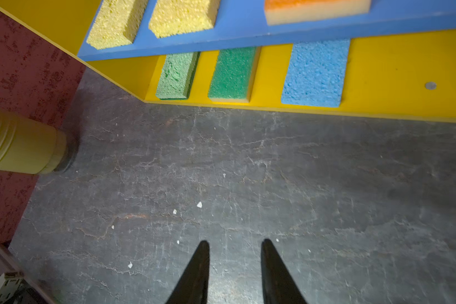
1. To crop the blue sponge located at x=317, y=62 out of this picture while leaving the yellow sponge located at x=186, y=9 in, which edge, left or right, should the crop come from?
right
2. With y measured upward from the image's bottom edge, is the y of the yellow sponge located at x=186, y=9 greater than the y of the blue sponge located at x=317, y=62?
yes
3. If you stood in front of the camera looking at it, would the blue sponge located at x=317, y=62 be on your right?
no
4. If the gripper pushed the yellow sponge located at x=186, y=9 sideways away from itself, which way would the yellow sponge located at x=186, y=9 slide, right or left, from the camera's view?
left
